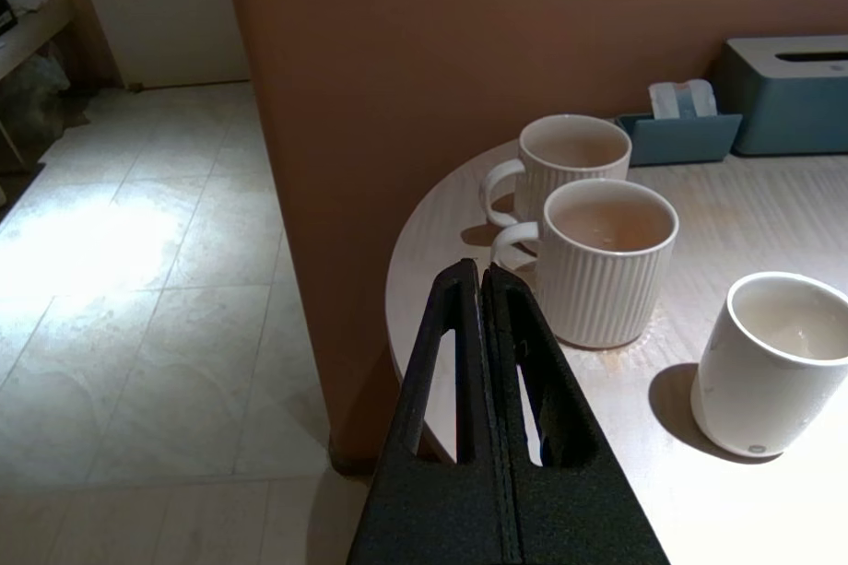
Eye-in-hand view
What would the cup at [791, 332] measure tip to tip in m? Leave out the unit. 0.118
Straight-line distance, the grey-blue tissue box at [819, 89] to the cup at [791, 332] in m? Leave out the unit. 0.376
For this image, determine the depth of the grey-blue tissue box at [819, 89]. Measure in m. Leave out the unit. 0.608
